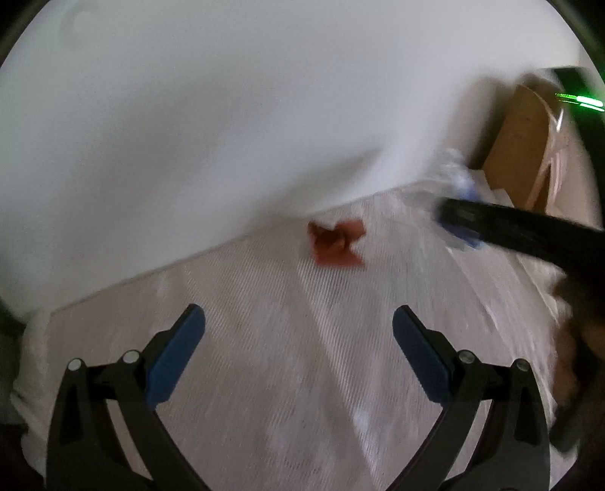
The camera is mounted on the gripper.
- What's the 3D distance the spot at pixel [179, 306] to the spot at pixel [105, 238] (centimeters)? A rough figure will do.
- 8 cm.
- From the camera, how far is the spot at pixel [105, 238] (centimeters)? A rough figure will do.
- 14 cm.
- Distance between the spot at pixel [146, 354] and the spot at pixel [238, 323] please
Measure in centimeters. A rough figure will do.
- 9 cm.
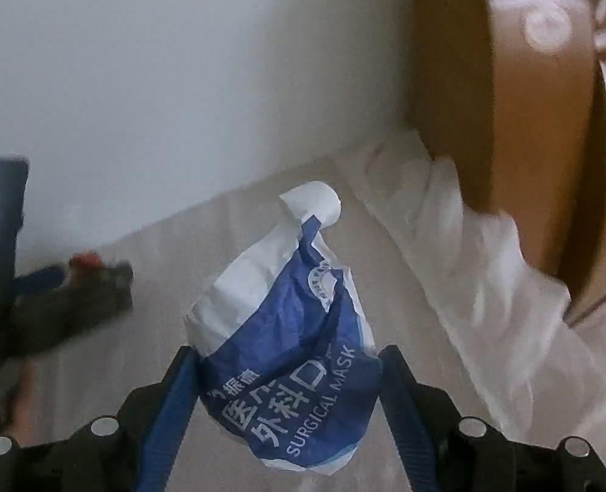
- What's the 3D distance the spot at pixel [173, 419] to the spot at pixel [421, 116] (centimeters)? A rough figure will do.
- 29 cm.
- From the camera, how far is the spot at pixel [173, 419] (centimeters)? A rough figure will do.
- 9 cm.
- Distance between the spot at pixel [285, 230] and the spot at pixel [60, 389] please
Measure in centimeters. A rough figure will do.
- 22 cm.
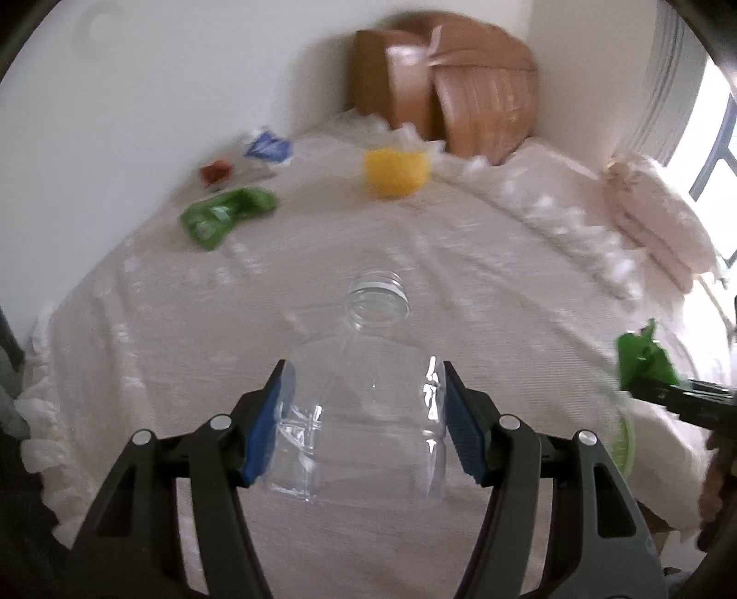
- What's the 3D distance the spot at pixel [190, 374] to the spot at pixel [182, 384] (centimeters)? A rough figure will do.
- 1 cm.
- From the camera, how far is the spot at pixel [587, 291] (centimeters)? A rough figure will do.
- 25 cm.
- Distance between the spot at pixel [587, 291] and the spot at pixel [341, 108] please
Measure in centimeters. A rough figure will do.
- 51 cm.
